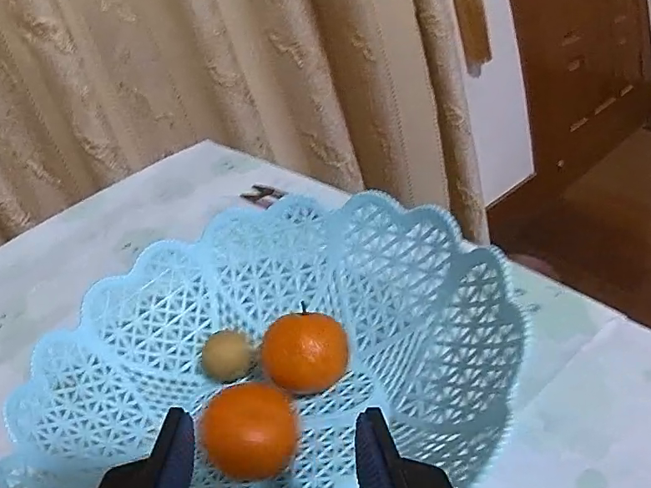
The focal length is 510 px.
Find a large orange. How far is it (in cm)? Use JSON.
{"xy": [249, 424], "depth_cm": 17.7}
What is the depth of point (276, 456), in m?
0.178
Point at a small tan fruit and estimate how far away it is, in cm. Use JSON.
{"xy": [226, 355], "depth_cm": 23.8}
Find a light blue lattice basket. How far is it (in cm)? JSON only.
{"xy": [435, 325], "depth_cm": 20.9}
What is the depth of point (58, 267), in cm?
44.3
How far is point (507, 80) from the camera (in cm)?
118.1
